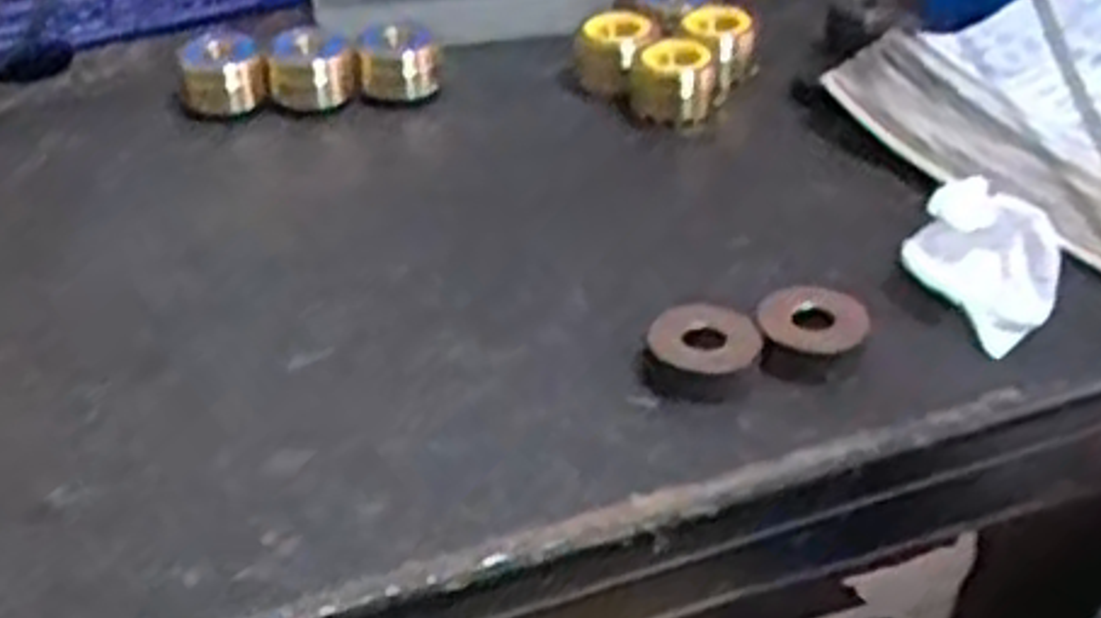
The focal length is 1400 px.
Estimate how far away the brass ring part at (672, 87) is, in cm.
65.3
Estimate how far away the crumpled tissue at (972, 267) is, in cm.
52.5
